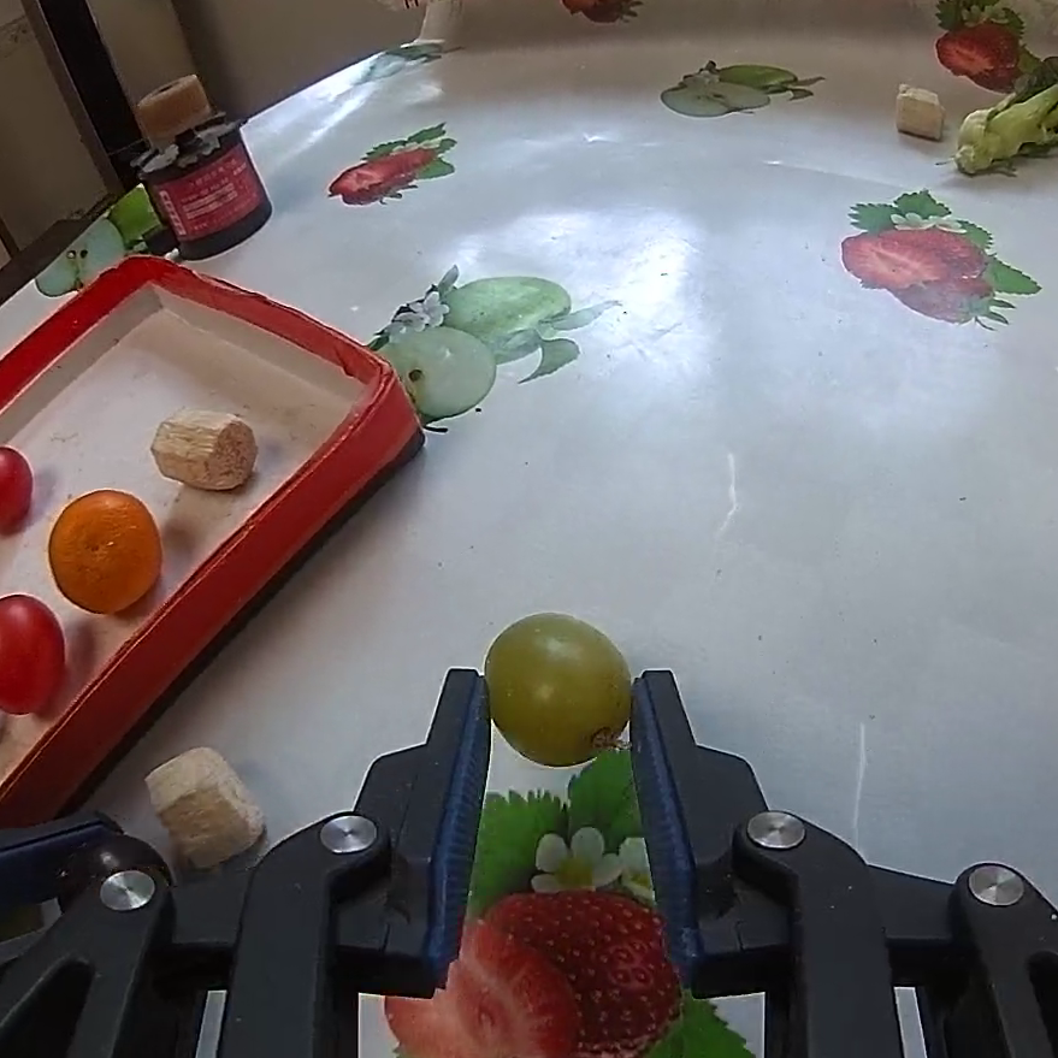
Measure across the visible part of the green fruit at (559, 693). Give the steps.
True span ≈ 2.7 cm
Endpoints: (559, 613), (559, 767)
Apparent span = 767 - 613 = 154 px
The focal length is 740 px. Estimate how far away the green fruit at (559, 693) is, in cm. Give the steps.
Distance = focal length × true span / apparent span = 740 × 2.7 / 154 = 13.0 cm
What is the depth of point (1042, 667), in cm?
13.9
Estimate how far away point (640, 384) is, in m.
0.217
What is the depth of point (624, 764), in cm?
14.7
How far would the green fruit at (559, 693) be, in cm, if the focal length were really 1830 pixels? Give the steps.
Distance = focal length × true span / apparent span = 1830 × 2.7 / 154 = 32.1 cm
